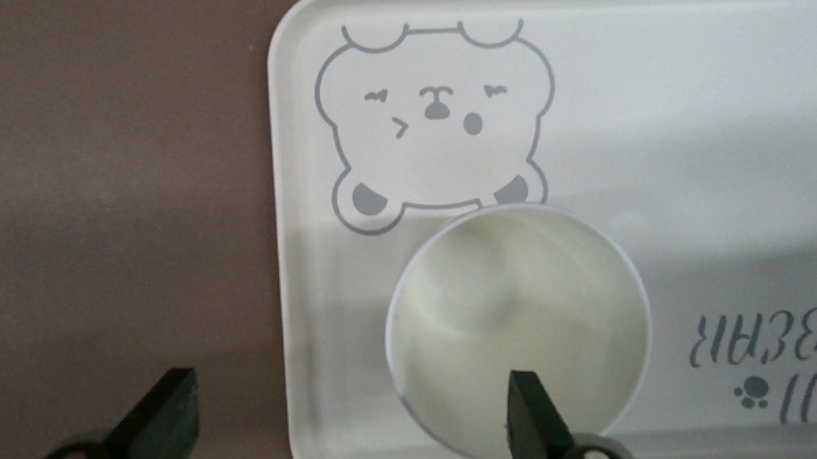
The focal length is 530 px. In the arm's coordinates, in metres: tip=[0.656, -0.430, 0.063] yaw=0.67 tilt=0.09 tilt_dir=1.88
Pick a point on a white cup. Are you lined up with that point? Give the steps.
White cup: pixel (519, 288)
Where the gripper would land: (357, 340)
Offset right in the image ≈ 0.071 m
Offset up in the image ≈ 0.022 m
Image right, in the arm's axes = (cos(yaw), sin(yaw)) = (cos(0.67), sin(0.67)) = (0.784, 0.621)
Image up, in the arm's axes = (-sin(yaw), cos(yaw)) = (-0.621, 0.784)
Move = offset right × image right + offset up × image up = 0.071 × (0.784, 0.621) + 0.022 × (-0.621, 0.784) = (0.042, 0.061) m
Target = tip + move = (0.656, -0.430) + (0.042, 0.061) = (0.698, -0.369) m
Length of the move = √(0.042² + 0.061²) = 0.074 m
Lined up (within 0.02 m)? 0.074 ≥ 0.02, so no
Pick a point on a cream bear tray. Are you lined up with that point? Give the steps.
Cream bear tray: pixel (643, 104)
Where the gripper would land: (357, 340)
Offset right in the image ≈ 0.127 m
Offset up in the image ≈ 0.101 m
Image right, in the arm's axes = (cos(yaw), sin(yaw)) = (cos(0.67), sin(0.67)) = (0.784, 0.621)
Image up, in the arm's axes = (-sin(yaw), cos(yaw)) = (-0.621, 0.784)
Move = offset right × image right + offset up × image up = 0.127 × (0.784, 0.621) + 0.101 × (-0.621, 0.784) = (0.037, 0.158) m
Target = tip + move = (0.656, -0.430) + (0.037, 0.158) = (0.693, -0.272) m
Length of the move = √(0.037² + 0.158²) = 0.162 m
Lined up (within 0.02 m)? 0.162 ≥ 0.02, so no
